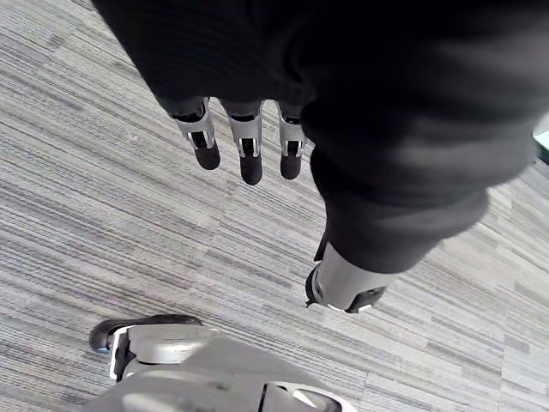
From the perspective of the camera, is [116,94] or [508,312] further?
[508,312]

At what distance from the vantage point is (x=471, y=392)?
0.668m

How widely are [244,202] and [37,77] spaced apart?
417 mm

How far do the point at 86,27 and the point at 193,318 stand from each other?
1.900 ft

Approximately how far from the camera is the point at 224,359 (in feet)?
0.817

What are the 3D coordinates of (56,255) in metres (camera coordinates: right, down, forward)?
(-0.358, 0.066, 0.406)

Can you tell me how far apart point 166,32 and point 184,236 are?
45.3 cm

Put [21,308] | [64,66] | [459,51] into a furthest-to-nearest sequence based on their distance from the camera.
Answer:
[64,66], [21,308], [459,51]

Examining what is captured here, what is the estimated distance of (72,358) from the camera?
0.390 metres

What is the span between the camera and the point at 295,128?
0.139 meters

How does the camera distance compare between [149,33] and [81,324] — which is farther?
[81,324]

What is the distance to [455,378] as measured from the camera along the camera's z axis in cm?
65.8

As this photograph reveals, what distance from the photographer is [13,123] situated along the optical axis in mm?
415

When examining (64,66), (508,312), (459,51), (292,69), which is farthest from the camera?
(508,312)

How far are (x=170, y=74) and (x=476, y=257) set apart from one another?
3.079ft

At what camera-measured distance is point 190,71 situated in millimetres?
80

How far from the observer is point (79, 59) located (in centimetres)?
47.0

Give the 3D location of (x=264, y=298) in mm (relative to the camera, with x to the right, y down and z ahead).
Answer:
(-37, 169, 517)

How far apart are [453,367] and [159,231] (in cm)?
77.8

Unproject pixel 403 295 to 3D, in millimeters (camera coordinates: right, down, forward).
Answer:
(302, 205, 648)

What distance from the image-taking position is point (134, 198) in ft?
1.514

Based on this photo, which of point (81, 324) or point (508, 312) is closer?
point (81, 324)

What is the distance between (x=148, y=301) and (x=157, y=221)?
138 millimetres
